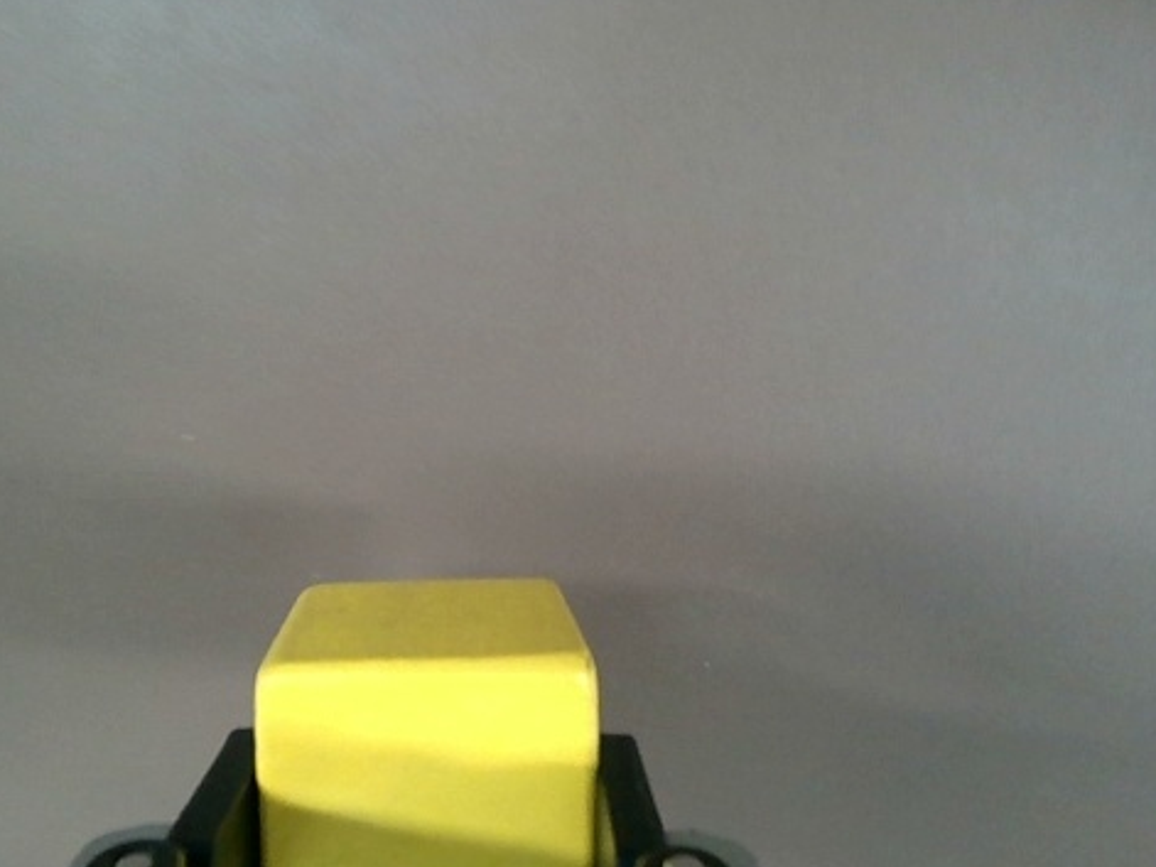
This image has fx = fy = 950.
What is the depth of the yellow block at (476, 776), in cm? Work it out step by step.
Real size ≈ 4.9 cm
Endpoints: (259, 787), (595, 771)
Size in the image = √((595 − 259)² + (787 − 771)²) = 336 px
Depth = focal length × real size ÷ size in the image = 950 × 4.9 ÷ 336 = 13.9 cm
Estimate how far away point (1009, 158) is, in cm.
23.9
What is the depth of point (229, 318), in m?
0.254
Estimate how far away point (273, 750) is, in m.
0.137
